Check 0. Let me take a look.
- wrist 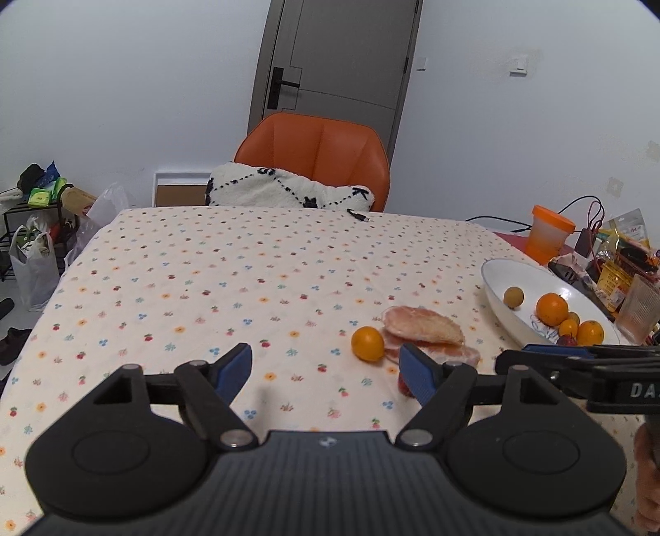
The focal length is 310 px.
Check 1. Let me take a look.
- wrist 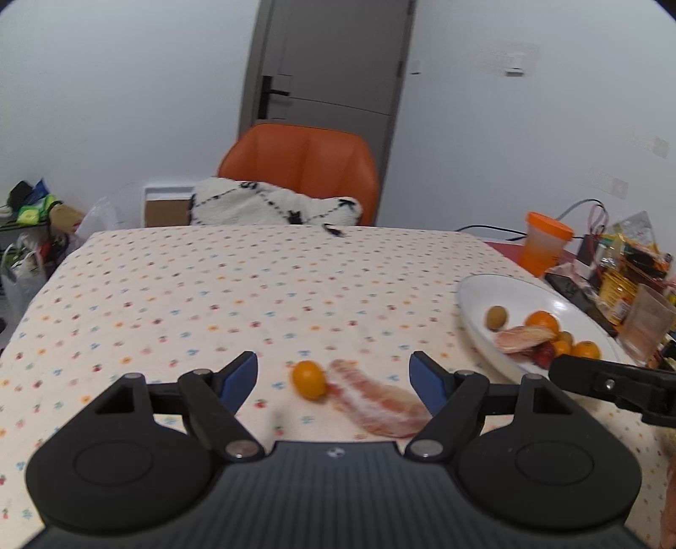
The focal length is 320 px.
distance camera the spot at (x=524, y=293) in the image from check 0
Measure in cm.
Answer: 35.0 cm.
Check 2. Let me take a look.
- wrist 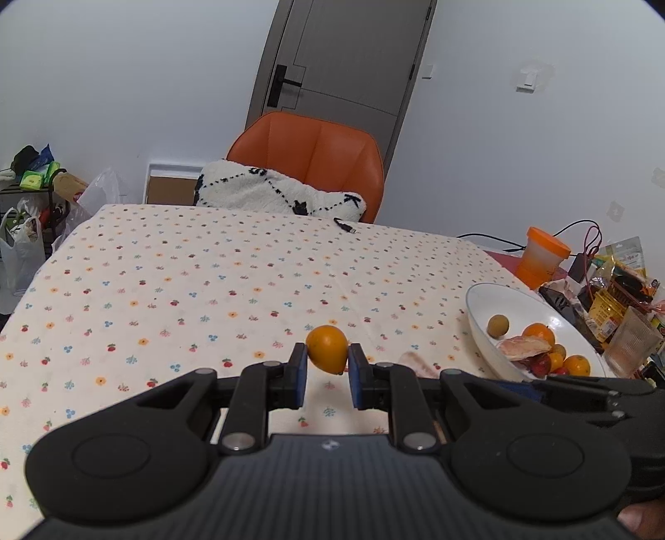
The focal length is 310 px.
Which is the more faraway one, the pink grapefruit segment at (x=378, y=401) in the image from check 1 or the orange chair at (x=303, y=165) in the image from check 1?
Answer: The orange chair.
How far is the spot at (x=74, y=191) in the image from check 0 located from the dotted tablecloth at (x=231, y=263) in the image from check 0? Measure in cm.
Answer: 147.8 cm.
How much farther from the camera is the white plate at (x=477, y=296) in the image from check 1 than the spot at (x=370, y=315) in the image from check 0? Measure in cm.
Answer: 5.3 cm.
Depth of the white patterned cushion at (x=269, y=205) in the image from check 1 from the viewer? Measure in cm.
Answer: 81.1 cm.
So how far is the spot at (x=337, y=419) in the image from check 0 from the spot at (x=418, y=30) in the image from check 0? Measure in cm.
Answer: 208.5 cm.
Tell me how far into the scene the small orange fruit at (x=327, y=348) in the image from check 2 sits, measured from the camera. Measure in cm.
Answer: 14.7 cm.
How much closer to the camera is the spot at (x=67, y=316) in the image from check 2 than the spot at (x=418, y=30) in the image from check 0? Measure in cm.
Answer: 120.0 cm.
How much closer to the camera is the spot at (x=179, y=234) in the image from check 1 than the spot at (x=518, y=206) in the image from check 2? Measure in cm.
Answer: 58.5 cm.
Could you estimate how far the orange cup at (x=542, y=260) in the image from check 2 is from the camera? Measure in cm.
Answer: 49.1 cm.
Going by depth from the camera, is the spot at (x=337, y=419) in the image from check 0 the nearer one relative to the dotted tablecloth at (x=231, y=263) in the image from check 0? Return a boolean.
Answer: True
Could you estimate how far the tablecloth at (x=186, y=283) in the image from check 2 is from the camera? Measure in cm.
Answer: 27.3 cm.
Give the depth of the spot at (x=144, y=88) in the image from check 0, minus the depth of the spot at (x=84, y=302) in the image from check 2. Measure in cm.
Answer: 94.9 cm.
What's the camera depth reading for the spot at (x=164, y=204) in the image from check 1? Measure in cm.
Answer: 136.9 cm.
